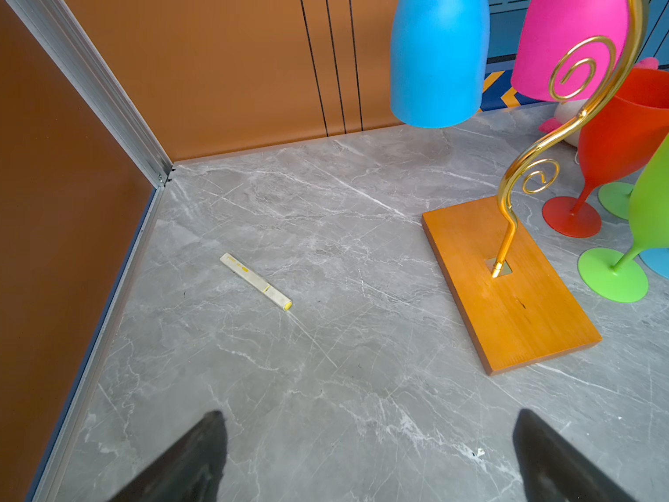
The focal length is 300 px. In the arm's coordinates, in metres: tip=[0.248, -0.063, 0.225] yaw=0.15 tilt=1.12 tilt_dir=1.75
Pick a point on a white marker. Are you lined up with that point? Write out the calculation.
White marker: pixel (257, 282)
Going straight down, the gripper lands at: (384, 476)
Offset right in the image ≈ -0.158 m
Offset up in the image ≈ 0.197 m
Image right, in the arm's axes = (cos(yaw), sin(yaw)) = (cos(0.15), sin(0.15)) = (0.989, 0.149)
Image up, in the arm's axes = (-sin(yaw), cos(yaw)) = (-0.149, 0.989)
Move = offset right × image right + offset up × image up = -0.158 × (0.989, 0.149) + 0.197 × (-0.149, 0.989) = (-0.186, 0.171) m
Goal = tip + move = (0.248, -0.063) + (-0.186, 0.171) = (0.062, 0.108) m
Length of the move = √((-0.186)² + 0.171²) = 0.253 m
Lined up (within 0.02 m)? 0.253 ≥ 0.02, so no
